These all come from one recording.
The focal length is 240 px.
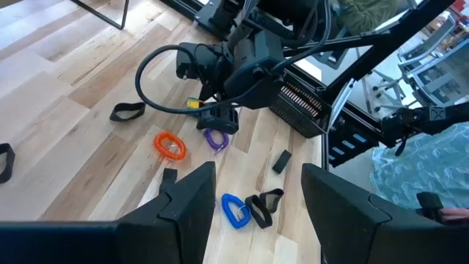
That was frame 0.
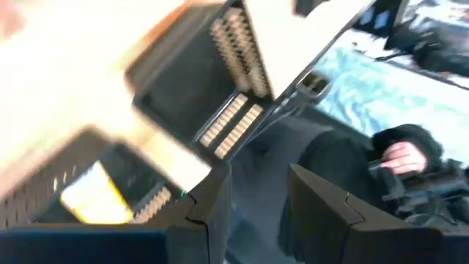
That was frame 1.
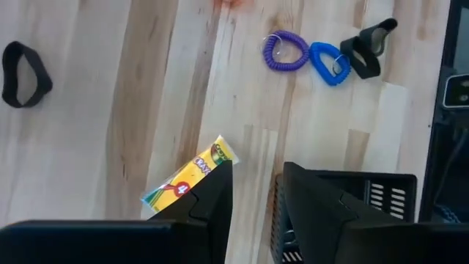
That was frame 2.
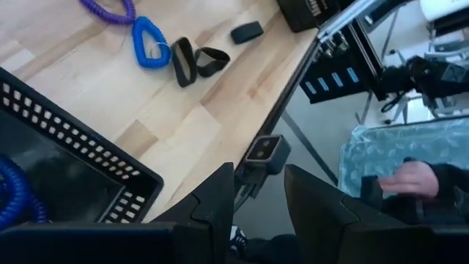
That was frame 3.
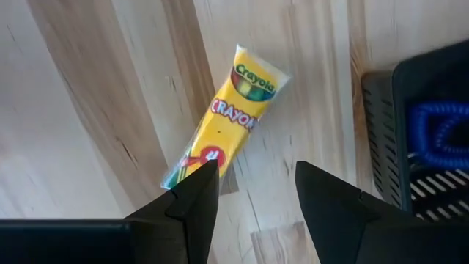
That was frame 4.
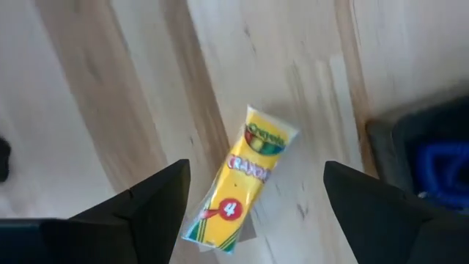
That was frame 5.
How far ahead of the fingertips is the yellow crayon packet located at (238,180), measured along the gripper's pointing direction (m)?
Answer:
0.028 m
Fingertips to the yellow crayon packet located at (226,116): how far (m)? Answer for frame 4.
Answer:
0.039 m
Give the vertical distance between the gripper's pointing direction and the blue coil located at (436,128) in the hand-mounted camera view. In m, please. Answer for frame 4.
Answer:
Up: 0.005 m
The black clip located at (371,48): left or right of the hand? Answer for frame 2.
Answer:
Right
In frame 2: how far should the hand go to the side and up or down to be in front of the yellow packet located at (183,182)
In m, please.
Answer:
Left: 0.060 m; down: 0.063 m
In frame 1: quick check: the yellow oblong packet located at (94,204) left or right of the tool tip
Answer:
Left
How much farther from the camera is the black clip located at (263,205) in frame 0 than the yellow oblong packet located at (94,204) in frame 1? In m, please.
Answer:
0.172 m
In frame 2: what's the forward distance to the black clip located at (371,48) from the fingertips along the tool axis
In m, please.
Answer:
0.205 m
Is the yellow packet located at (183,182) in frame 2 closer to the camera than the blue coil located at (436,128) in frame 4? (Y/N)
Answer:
N
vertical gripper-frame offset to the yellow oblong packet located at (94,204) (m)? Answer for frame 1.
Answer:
Down: 0.083 m
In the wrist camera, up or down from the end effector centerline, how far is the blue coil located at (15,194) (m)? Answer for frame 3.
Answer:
Down: 0.043 m
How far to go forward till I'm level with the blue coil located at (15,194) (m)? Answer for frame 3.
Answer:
0.046 m
